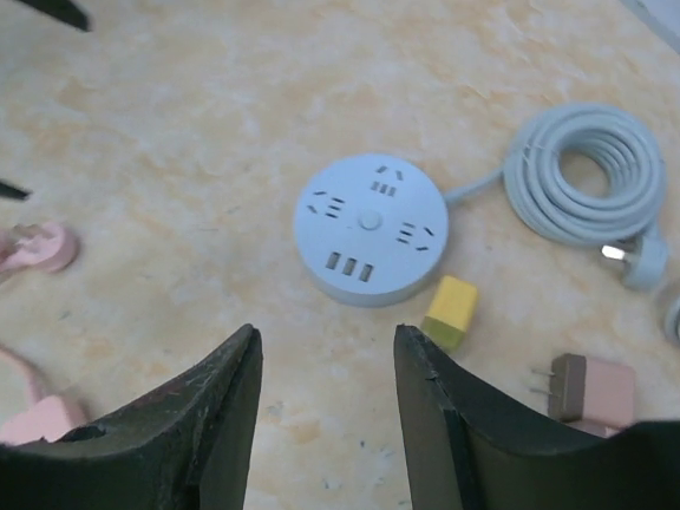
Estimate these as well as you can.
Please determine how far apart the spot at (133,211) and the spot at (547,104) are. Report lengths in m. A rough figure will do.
It comes to 0.34 m.
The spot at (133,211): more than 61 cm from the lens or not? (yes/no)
no
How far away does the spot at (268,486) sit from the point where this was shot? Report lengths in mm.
I'd estimate 324 mm.
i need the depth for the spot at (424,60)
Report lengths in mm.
It's roughly 441 mm from the lens.
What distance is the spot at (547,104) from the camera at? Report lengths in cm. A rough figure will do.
It's 42 cm away.
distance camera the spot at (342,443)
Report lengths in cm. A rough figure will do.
That's 33 cm.
